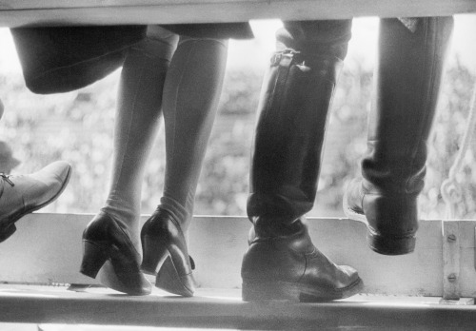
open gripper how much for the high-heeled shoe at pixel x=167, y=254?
0.09m
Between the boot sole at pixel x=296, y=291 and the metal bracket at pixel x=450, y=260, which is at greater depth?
The metal bracket
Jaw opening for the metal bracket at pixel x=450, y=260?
0.04m
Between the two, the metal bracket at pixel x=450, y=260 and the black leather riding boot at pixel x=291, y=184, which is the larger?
The black leather riding boot
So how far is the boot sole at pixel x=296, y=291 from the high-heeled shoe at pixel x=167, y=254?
0.26m
